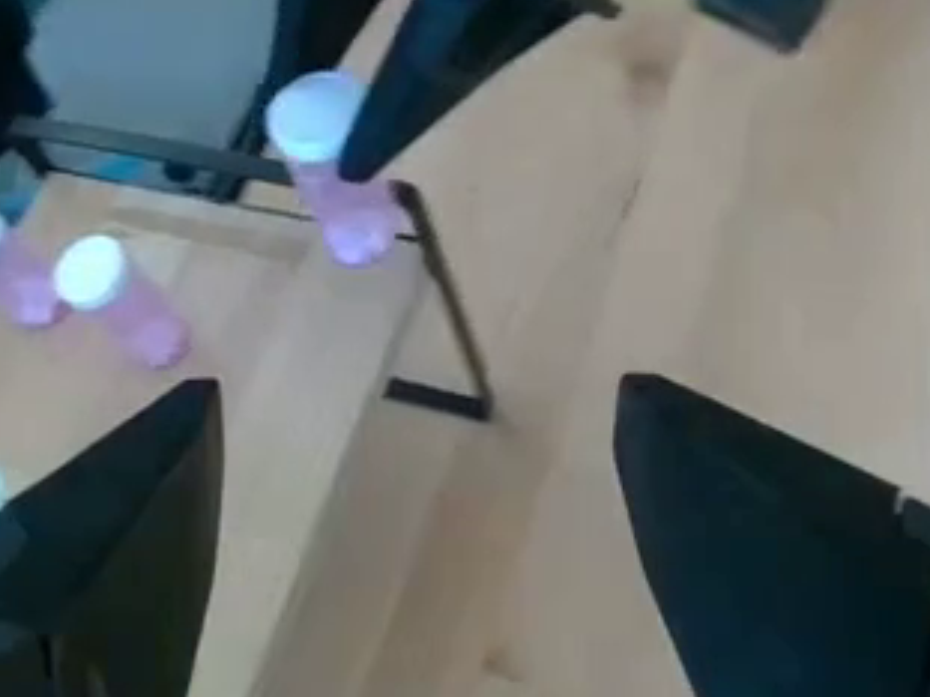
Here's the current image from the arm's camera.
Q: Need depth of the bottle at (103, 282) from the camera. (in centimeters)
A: 33.7 cm.
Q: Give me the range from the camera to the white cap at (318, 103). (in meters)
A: I'd estimate 0.259 m.
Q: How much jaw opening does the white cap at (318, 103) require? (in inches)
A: Somewhere near 0.9 in.
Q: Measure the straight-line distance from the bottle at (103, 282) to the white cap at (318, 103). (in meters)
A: They're about 0.121 m apart.
